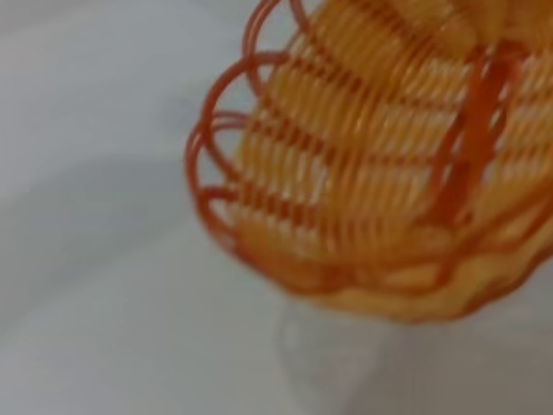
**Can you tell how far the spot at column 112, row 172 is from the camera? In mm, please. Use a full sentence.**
The spot at column 112, row 172 lies at roughly 473 millimeters from the camera.

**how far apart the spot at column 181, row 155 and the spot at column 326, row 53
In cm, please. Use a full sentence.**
The spot at column 326, row 53 lies at a distance from the spot at column 181, row 155 of about 10.3 centimeters.

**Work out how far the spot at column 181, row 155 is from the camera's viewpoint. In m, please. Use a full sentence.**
Seen from the camera, the spot at column 181, row 155 lies at a depth of 0.478 meters.

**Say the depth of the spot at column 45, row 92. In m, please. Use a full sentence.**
The z-distance from the camera to the spot at column 45, row 92 is 0.544 meters.

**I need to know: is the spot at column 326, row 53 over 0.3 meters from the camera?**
Yes

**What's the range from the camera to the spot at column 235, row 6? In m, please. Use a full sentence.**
The distance between the lens and the spot at column 235, row 6 is 0.607 meters.

